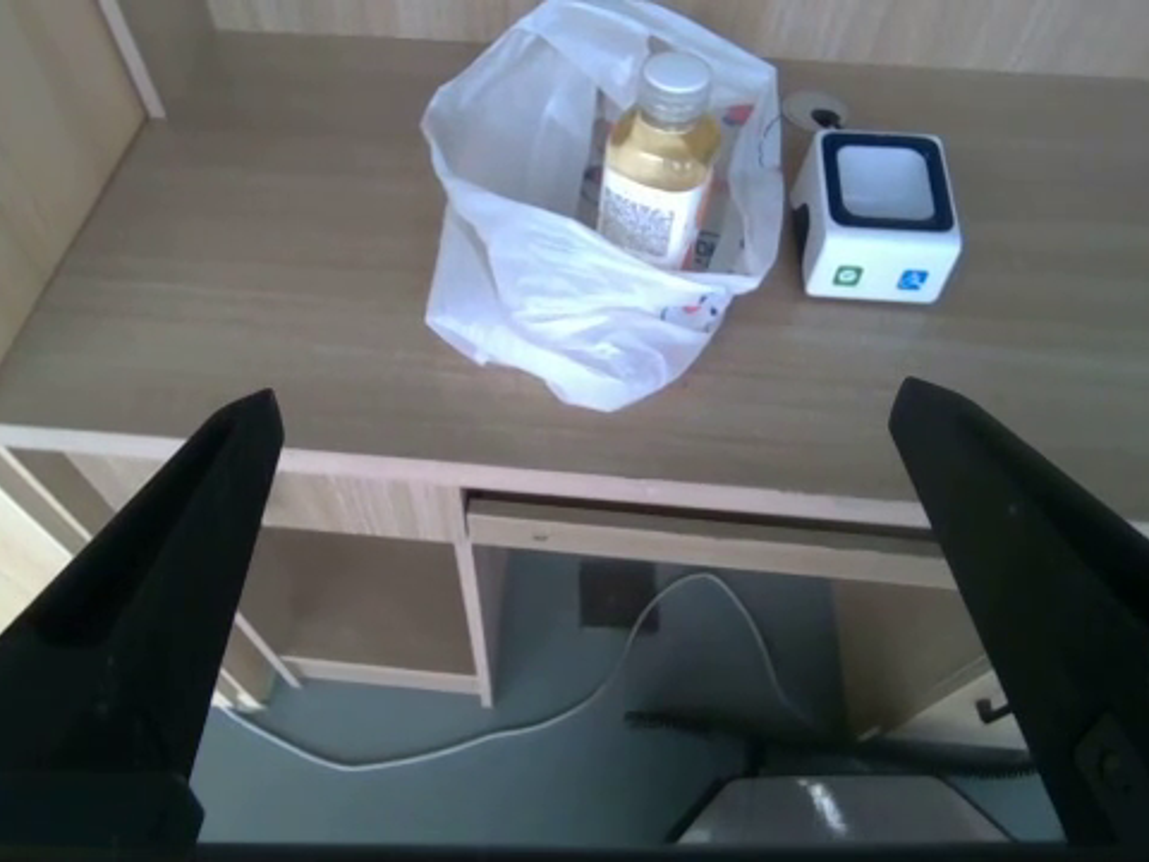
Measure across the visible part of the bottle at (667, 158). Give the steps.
Real size: about 5.9 cm
Opposite edges: (610, 143), (711, 170)
Apparent size = sqrt((711 - 610)^2 + (170 - 143)^2) = 105 px
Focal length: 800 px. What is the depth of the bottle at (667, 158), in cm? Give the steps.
Distance = focal length * real size / apparent size = 800 * 5.9 / 105 = 45.0 cm
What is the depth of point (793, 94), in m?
0.698
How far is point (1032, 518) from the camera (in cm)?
9.7
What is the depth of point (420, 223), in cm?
60.4
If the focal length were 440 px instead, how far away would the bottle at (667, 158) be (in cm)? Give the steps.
Distance = focal length * real size / apparent size = 440 * 5.9 / 105 = 24.7 cm
